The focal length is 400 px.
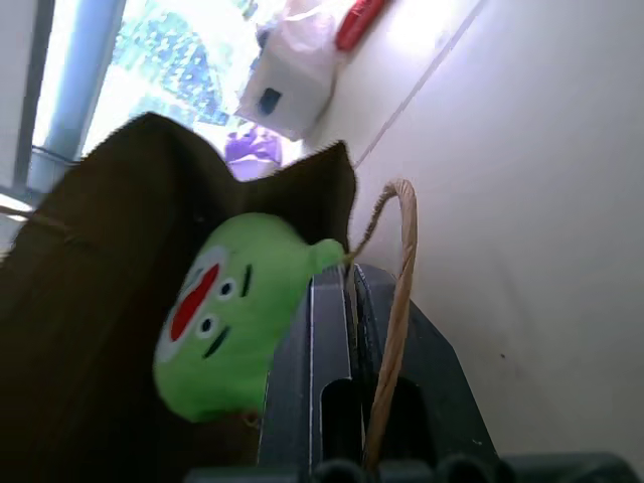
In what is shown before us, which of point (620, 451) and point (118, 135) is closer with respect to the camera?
point (620, 451)

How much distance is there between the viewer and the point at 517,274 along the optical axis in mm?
133

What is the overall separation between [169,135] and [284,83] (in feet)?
1.013

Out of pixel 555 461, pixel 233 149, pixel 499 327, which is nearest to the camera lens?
pixel 555 461

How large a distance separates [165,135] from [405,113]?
0.158m

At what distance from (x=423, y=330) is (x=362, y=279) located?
1.8 centimetres

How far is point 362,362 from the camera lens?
0.066 metres

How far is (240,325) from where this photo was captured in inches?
5.33

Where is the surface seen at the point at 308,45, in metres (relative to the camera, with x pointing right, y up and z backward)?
(-0.011, 0.238, -0.477)

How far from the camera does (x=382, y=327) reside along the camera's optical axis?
68mm

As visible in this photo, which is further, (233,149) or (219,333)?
(233,149)

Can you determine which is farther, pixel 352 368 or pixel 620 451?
pixel 620 451

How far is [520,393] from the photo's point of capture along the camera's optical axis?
116mm

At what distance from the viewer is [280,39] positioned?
45.8 cm

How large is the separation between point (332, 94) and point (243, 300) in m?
0.361

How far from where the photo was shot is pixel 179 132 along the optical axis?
0.646 ft

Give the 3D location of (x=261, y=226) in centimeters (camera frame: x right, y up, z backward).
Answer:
(-2.3, 0.6, -16.1)

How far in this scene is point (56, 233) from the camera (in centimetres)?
17.4

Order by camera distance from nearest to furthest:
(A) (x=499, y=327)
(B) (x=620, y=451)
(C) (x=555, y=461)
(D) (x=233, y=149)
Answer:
(C) (x=555, y=461), (B) (x=620, y=451), (A) (x=499, y=327), (D) (x=233, y=149)

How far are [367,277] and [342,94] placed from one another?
1.224 ft

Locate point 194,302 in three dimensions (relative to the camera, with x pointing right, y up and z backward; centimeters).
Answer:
(-5.3, -2.6, -17.0)

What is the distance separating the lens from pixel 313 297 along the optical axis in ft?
0.250
